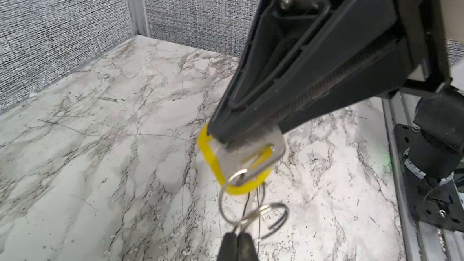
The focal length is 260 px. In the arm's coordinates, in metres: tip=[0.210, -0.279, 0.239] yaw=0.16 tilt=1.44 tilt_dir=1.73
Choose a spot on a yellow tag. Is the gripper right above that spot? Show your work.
Yellow tag: pixel (204, 139)
Spot straight below the gripper: (232, 250)
Gap right in the image ≈ -0.013 m
Gap up in the image ≈ 0.039 m
Image right, in the arm's axes = (cos(yaw), sin(yaw)) = (cos(0.16), sin(0.16)) = (0.987, 0.159)
Image up, in the arm's axes = (-sin(yaw), cos(yaw)) = (-0.159, 0.987)
Move = gap right × image right + gap up × image up = -0.013 × (0.987, 0.159) + 0.039 × (-0.159, 0.987) = (-0.019, 0.036) m
New position = tip + move = (0.210, -0.279) + (-0.019, 0.036) = (0.191, -0.243) m
Distance to move = √((-0.019)² + 0.036²) = 0.041 m
Lined up (within 0.02 m)? 0.041 ≥ 0.02, so no
